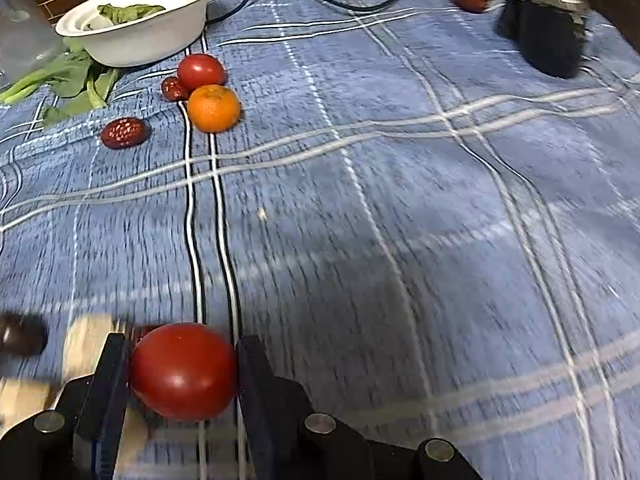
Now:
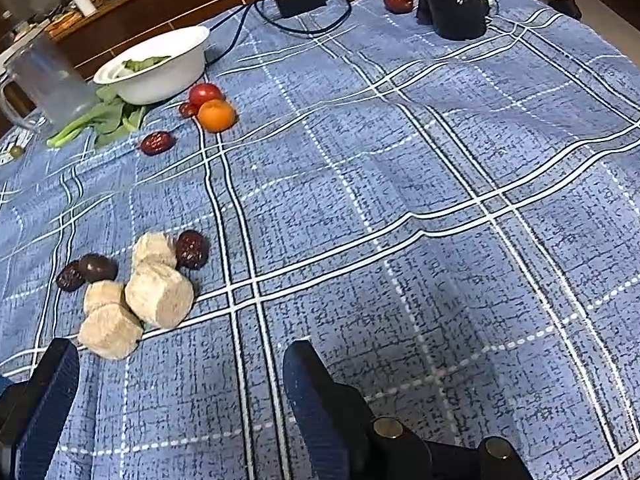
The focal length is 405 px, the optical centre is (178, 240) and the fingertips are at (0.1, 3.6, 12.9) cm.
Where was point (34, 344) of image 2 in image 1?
out of view
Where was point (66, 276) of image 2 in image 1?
out of view
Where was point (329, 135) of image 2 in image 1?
[381, 186]
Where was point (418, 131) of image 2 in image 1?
[512, 222]
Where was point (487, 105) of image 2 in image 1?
[594, 197]
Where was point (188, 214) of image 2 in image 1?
[154, 273]
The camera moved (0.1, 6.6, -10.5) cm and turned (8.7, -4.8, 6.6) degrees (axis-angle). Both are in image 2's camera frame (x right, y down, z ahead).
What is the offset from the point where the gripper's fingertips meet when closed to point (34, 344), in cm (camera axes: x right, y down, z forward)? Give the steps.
Same point in image 1: out of view, so can't triangulate
Estimated depth ≈ 28.7 cm
Right of the camera ≈ -10.9 cm
Down from the camera ≈ 7.9 cm
Offset = (right, down, depth) − fingertips = (-10.9, 7.9, 28.7) − (0.1, 3.6, 12.9) = (-11.0, 4.3, 15.8) cm
Is that point where the fingertips would close? no
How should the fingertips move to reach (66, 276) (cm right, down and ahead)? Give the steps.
Same point in image 1: out of view, so can't triangulate
Estimated depth ≈ 30.3 cm
Right of the camera ≈ -8.6 cm
Down from the camera ≈ 2.8 cm
Offset = (right, down, depth) − fingertips = (-8.6, 2.8, 30.3) − (0.1, 3.6, 12.9) = (-8.7, -0.8, 17.4) cm
Is that point where the fingertips would close? no
